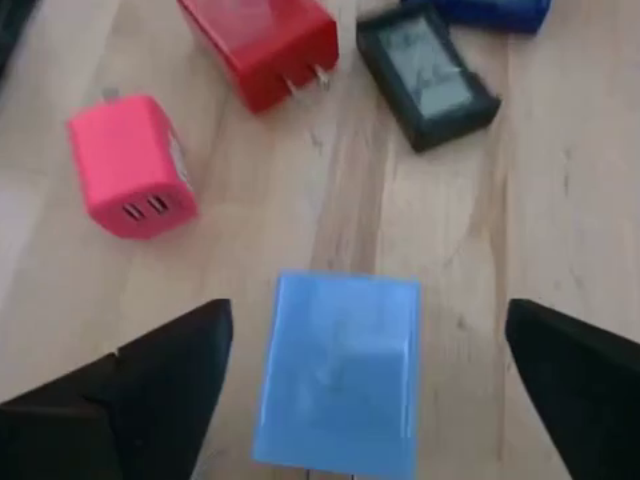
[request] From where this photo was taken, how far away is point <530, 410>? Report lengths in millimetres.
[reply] Approximately 137 mm.
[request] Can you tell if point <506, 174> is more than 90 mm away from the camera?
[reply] Yes.
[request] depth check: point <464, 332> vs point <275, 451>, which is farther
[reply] Point <464, 332>.
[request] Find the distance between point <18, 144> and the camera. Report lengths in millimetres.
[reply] Approximately 191 mm.
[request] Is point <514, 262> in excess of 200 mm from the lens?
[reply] No.
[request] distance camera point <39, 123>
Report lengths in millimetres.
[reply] Approximately 194 mm.
